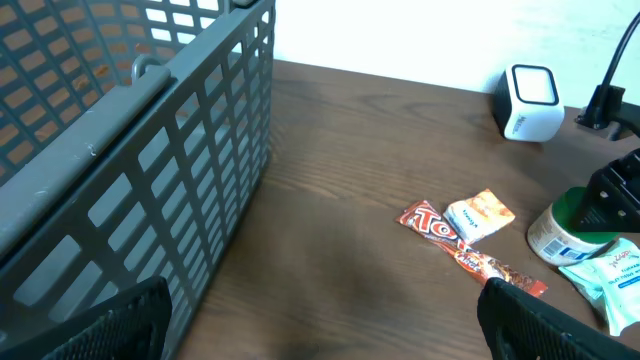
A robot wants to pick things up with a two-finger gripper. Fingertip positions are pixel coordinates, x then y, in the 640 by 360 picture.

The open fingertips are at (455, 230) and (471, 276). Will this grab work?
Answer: No

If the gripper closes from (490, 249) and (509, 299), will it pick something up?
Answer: Yes

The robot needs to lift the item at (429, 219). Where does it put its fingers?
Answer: [[449, 199], [491, 253]]

